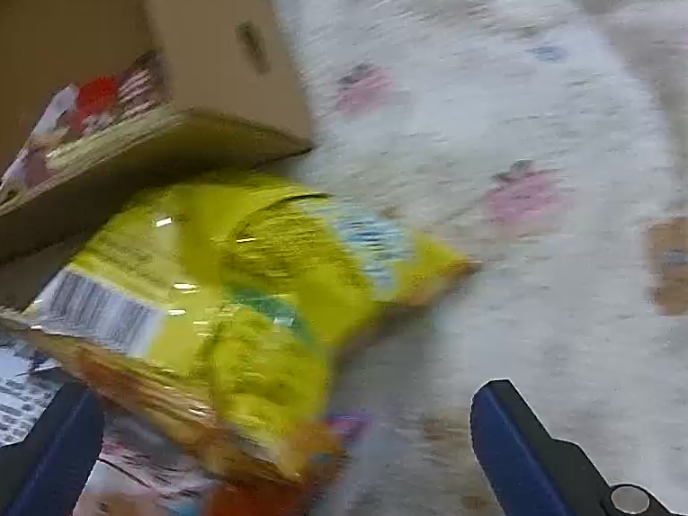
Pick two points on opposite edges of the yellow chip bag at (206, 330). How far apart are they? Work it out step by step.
Physical size ≈ 6.9 cm
Opposite edges: (145, 417), (306, 188)
Apparent size = √((306 − 145)² + (417 − 188)²) = 280 px
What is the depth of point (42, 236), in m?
0.20
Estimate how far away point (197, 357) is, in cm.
12.1
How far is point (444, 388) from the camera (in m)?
0.14
